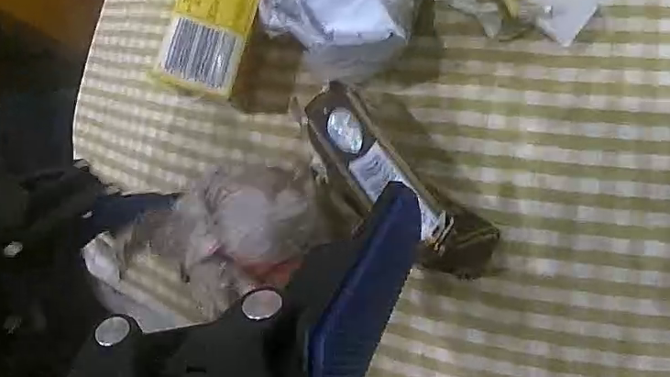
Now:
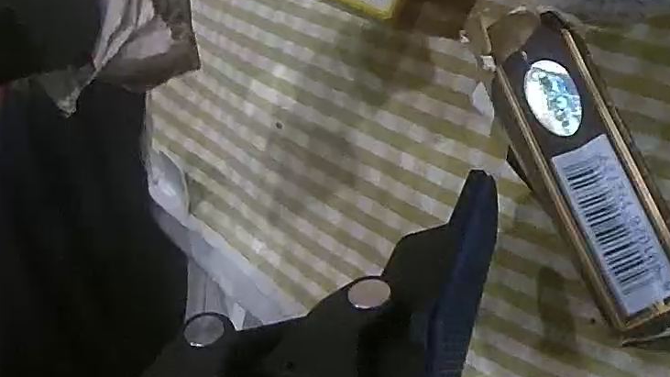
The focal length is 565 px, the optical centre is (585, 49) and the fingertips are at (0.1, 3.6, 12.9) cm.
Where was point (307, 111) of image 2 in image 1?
[193, 183]
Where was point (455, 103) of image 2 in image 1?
[290, 158]
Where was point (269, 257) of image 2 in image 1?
[183, 301]
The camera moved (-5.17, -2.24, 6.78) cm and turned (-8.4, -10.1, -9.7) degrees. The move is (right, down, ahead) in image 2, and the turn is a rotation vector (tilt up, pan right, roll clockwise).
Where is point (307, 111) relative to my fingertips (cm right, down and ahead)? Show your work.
Match in image 1: (193, 183)
Lens distortion: too large to triangulate
Estimated depth: about 19.0 cm
Right of the camera: about -10.3 cm
Down from the camera: about 2.3 cm
Offset = (right, down, depth) - fingertips = (-10.3, 2.3, 19.0) - (0.1, 3.6, 12.9) = (-10.4, -1.3, 6.1) cm
Is that point where the fingertips would close? no
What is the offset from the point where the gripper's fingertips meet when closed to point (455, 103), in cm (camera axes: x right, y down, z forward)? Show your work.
Match in image 1: (290, 158)
Lens distortion: too large to triangulate
Estimated depth: about 17.2 cm
Right of the camera: about -4.1 cm
Down from the camera: about 1.7 cm
Offset = (right, down, depth) - fingertips = (-4.1, 1.7, 17.2) - (0.1, 3.6, 12.9) = (-4.2, -1.9, 4.3) cm
Is that point where the fingertips would close? no
